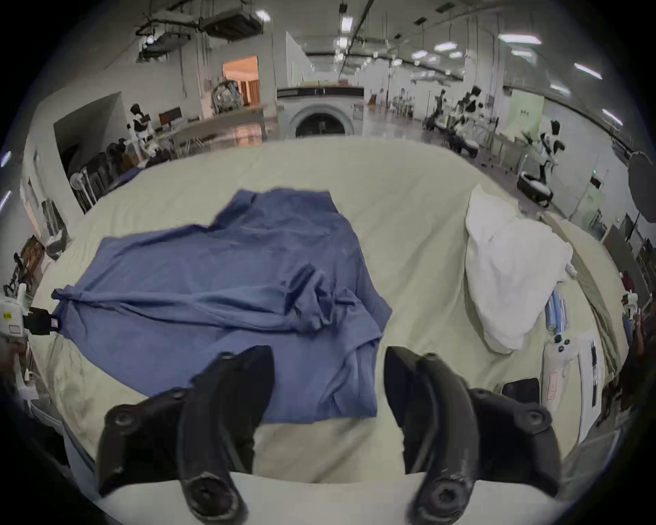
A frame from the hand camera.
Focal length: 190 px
* **distance camera to point (400, 301):** 212 mm.
* **point (337, 188) vs point (310, 121) farther:** Point (310, 121).
* **measured depth of point (189, 356):** 159 mm.
* **point (302, 181) depth estimate:** 405 mm.
* **Distance (point (302, 181), point (183, 384)):** 416 mm.
* **Euclidean point (310, 121)–point (189, 356):** 1424 mm.
